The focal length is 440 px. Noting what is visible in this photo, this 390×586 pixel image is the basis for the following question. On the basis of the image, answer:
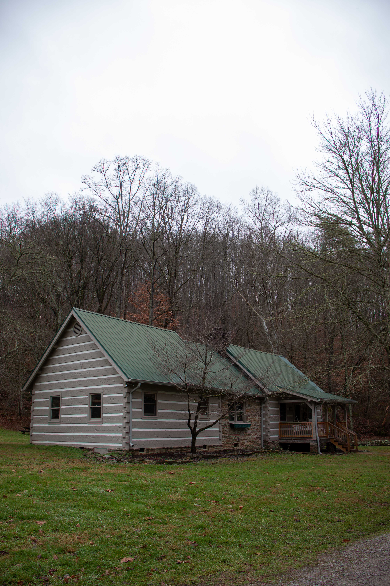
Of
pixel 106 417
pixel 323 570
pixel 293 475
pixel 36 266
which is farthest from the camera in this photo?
pixel 36 266

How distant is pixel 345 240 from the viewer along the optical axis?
45.6ft

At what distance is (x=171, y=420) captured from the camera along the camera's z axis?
1736 centimetres

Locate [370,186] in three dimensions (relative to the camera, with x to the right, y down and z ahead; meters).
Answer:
(5.63, -3.42, 14.06)

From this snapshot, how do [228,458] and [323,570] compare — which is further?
[228,458]

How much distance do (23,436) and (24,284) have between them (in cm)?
997

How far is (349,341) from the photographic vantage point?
46.3 ft

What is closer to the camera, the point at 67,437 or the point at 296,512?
the point at 296,512

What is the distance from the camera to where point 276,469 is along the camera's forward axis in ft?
47.4

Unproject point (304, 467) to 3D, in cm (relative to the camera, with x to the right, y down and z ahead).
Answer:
(387, 619, 1555)

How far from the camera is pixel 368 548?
261 inches

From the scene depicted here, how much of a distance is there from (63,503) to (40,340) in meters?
19.2

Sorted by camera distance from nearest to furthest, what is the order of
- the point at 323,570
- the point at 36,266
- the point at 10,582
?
the point at 10,582, the point at 323,570, the point at 36,266

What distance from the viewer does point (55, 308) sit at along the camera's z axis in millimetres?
32938

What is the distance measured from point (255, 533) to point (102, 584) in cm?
319

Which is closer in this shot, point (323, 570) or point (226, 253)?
point (323, 570)

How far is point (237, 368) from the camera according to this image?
2373 centimetres

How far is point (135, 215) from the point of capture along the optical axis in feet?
121

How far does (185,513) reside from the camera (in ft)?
26.6

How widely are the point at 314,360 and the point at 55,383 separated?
890 inches

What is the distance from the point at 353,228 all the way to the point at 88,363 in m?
10.9

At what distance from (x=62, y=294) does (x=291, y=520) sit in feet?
85.2

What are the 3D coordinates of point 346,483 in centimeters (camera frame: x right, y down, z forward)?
(427, 536, 1238)
